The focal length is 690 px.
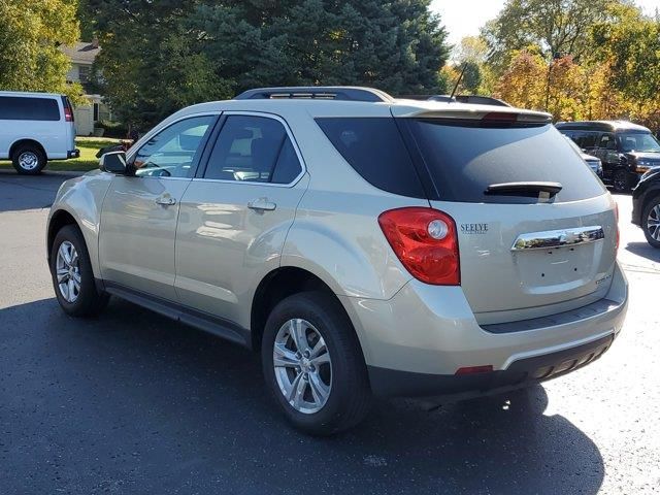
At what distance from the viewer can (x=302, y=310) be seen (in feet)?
11.8

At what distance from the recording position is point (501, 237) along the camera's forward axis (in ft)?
10.7

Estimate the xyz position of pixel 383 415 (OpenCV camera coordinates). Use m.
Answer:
(0.31, 0.97, 4.02)

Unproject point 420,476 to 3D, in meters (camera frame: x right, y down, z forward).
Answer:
(0.43, 1.10, 3.30)

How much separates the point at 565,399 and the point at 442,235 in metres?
1.78

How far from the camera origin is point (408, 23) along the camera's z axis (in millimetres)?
21391

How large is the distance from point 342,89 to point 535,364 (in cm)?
189

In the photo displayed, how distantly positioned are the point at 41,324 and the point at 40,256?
2.91 m

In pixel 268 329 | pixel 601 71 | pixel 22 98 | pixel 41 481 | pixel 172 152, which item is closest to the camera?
pixel 41 481

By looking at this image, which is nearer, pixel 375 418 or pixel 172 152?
pixel 375 418

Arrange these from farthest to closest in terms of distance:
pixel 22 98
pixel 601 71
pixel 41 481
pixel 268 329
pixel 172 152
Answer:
1. pixel 601 71
2. pixel 22 98
3. pixel 172 152
4. pixel 268 329
5. pixel 41 481

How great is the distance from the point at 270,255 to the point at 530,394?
1.91 meters

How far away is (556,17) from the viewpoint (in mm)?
48344

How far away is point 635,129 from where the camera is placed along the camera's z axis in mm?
20672

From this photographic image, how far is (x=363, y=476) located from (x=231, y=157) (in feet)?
6.81

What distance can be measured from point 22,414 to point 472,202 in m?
2.70

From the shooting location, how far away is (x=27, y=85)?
83.8 feet

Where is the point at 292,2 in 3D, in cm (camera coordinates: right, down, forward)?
(-117, -764, 2156)

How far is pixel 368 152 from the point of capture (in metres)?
3.52

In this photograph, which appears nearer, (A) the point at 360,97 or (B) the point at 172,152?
(A) the point at 360,97

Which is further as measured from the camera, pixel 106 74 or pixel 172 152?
pixel 106 74

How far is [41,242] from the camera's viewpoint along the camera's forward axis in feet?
29.6

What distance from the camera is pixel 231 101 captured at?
4.47 meters
